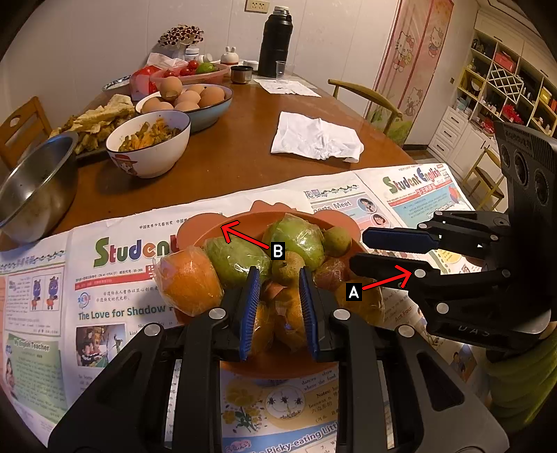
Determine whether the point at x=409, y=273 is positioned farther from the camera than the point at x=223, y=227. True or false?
false
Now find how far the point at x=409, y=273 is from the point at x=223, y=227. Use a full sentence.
The direct distance between the point at x=223, y=227 and the point at x=409, y=273 works out to 0.140 m.
